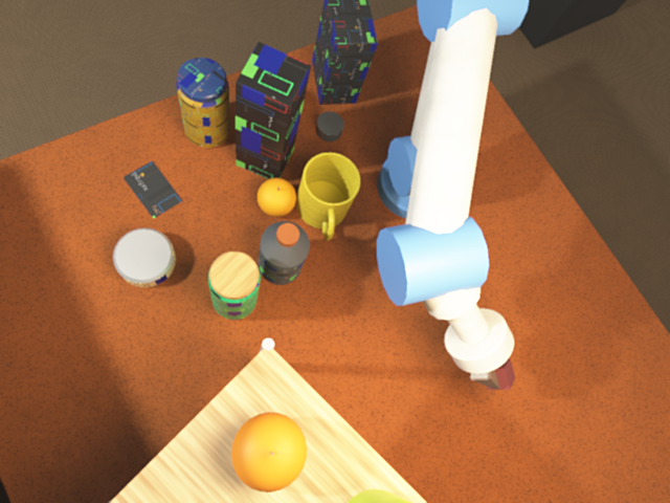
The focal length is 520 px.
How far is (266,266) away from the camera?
760 millimetres

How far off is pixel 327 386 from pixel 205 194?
1.185 feet

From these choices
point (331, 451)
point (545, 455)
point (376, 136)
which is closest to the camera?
point (331, 451)

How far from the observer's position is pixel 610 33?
202.2 cm

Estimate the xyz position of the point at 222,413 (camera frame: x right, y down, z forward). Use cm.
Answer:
(-11.4, 16.4, 53.1)

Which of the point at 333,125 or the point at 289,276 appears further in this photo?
the point at 333,125

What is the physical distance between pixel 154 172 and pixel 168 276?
17.9 centimetres

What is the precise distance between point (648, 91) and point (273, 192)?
1.789 meters

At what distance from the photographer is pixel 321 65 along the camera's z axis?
888 millimetres

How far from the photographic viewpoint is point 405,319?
2.774ft

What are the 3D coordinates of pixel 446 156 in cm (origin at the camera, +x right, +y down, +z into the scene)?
(12.6, -10.7, 58.9)

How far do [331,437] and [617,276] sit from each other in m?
0.664

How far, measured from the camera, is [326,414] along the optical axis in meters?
0.548

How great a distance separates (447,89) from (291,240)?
27.2cm

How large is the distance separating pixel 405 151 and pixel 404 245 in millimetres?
260

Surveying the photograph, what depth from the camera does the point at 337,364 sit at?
0.804m

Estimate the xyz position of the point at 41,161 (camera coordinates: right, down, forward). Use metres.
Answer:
(-0.460, -0.140, 0.819)

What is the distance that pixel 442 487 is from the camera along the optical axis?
77.6 cm

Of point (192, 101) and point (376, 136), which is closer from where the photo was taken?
point (192, 101)

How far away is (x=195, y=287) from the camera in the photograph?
802 mm

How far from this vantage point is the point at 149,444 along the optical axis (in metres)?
0.725

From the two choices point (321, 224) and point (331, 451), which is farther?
point (321, 224)

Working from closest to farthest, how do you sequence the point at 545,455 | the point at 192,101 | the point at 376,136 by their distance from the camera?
the point at 192,101 < the point at 545,455 < the point at 376,136
